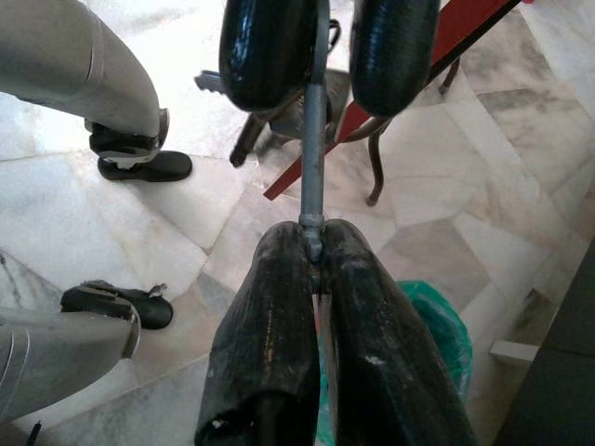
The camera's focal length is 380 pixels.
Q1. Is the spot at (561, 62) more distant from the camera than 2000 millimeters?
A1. no

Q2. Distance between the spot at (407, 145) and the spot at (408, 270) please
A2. Looks like 31.3 centimeters.

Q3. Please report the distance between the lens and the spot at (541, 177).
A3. Its depth is about 99.5 centimeters.

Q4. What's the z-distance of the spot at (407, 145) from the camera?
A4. I'd say 93.9 centimeters.

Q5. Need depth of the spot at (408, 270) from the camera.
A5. 87.9 centimeters from the camera.

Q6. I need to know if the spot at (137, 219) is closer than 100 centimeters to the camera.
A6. yes

